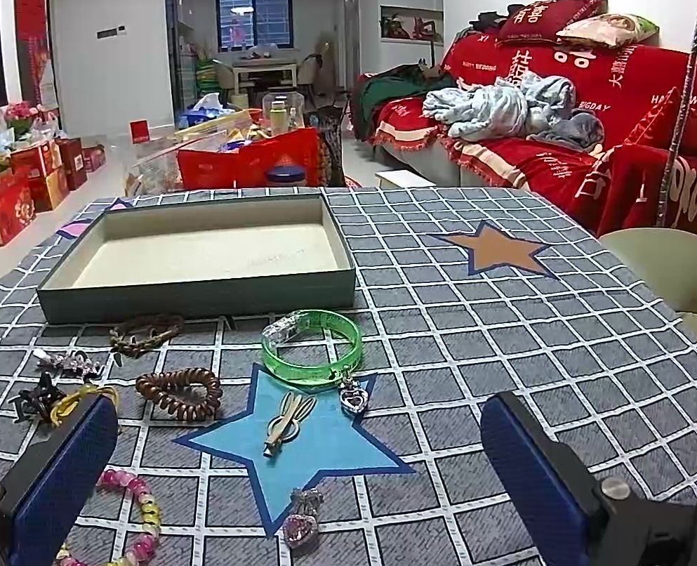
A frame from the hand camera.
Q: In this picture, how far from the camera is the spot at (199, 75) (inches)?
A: 210.8 in
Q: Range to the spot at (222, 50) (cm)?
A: 523.3 cm
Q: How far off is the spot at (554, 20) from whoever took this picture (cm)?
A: 170.4 cm
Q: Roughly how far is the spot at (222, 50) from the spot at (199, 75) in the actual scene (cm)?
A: 48.1 cm
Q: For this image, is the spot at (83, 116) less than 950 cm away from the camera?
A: yes
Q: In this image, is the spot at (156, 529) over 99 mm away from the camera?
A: yes
